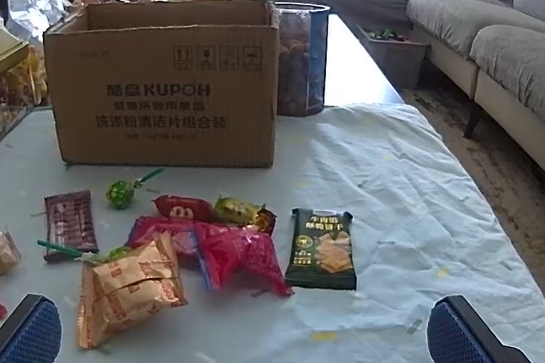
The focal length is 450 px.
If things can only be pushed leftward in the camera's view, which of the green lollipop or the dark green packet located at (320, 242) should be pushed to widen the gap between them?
the green lollipop

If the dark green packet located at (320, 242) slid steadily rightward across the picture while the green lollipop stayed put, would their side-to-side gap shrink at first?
no

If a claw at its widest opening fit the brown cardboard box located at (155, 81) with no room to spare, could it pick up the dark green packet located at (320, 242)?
yes

